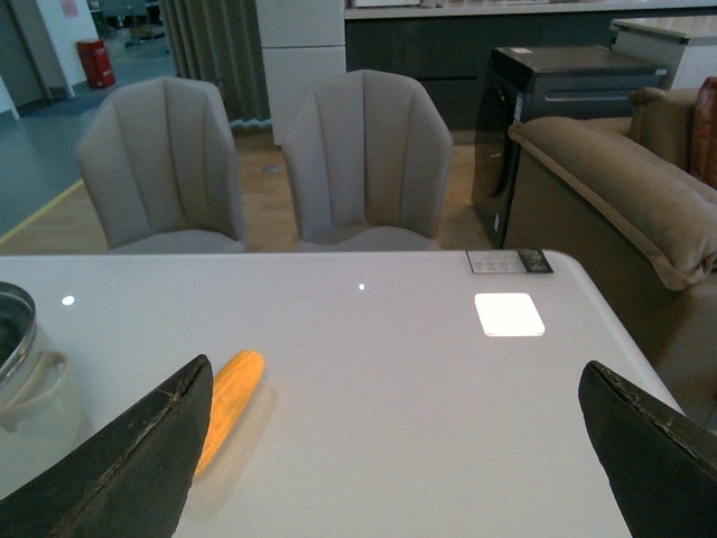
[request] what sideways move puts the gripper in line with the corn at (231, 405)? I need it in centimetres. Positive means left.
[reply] 14.4
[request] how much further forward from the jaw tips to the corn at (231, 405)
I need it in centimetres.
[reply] 26.3
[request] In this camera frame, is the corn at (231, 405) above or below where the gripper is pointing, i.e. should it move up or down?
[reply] down
